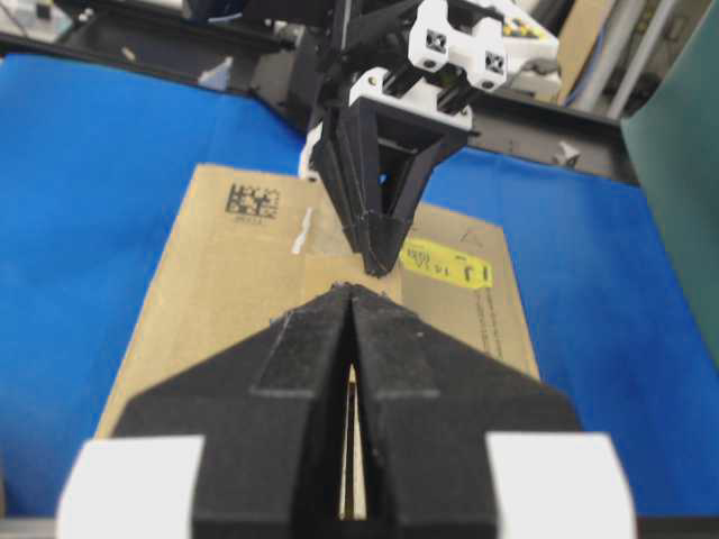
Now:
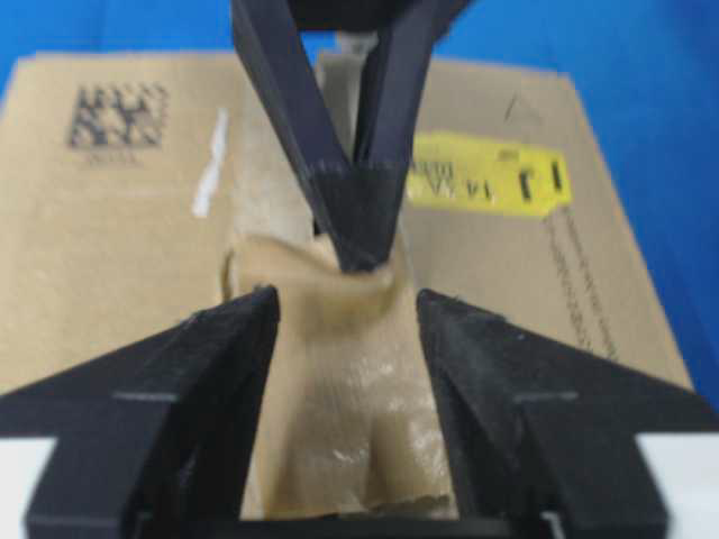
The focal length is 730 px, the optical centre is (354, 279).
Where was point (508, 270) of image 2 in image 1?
[452, 309]
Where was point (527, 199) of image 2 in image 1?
[467, 280]
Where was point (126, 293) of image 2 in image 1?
[255, 281]
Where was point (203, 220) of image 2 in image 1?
[297, 256]
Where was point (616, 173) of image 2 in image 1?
[535, 308]
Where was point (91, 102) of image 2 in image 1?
[237, 191]
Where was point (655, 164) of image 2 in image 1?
[562, 307]
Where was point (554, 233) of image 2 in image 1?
[479, 298]
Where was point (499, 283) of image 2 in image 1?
[446, 314]
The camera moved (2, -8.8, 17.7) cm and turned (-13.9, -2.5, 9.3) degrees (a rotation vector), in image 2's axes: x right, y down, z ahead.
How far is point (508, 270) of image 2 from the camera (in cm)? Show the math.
Match in image 1: (452, 309)
Lens distortion: small
With the camera's turn undone = (452, 309) rotated by (13.9, 2.5, -9.3) degrees = (476, 111)
Disparity in y = 111 - 270 = -159 px
Pixels from centre = 111 - 279 = -168 px
Depth = (focal length · move down - pixels from centre · move ahead) / disparity = (730 · (-8.8) - (-168) · 17.7) / (-159) = (-6424 - (-2973.6)) / (-159) = -3450.4 / (-159) = 21.7 cm
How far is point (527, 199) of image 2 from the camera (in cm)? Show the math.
Match in image 1: (467, 280)
Lens distortion: small
With the camera's turn undone = (467, 280) rotated by (13.9, 2.5, -9.3) degrees = (488, 77)
Disparity in y = 77 - 199 = -122 px
Pixels from centre = 77 - 279 = -202 px
Depth = (focal length · move down - pixels from centre · move ahead) / disparity = (730 · (-8.8) - (-202) · 17.7) / (-122) = (-6424 - (-3575.4)) / (-122) = -2848.6 / (-122) = 23.3 cm
